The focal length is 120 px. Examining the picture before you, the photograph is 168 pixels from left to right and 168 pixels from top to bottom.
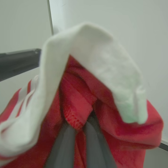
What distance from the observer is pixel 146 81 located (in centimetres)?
60.0

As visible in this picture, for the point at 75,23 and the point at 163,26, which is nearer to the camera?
the point at 163,26

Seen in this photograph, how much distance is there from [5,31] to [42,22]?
193 mm

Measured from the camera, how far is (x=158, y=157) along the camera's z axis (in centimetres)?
57.6

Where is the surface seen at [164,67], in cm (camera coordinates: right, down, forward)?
(37.4, -7.8, 54.1)

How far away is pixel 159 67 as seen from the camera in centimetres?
55.4

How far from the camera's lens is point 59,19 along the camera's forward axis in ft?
3.024

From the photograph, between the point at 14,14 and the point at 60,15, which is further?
the point at 60,15

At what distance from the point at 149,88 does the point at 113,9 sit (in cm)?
45.8

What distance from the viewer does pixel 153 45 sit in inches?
21.50

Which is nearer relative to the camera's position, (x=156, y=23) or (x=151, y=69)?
(x=156, y=23)

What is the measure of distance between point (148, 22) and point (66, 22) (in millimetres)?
577

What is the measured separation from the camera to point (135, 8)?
0.549 m

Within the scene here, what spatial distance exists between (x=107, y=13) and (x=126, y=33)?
0.521 ft

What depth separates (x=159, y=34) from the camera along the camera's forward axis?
0.518m

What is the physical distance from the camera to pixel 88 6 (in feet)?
2.352

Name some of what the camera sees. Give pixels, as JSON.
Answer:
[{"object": "clothing", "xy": [78, 102]}]

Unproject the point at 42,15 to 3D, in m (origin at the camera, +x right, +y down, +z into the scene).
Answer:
(-0.227, -0.372, 0.637)
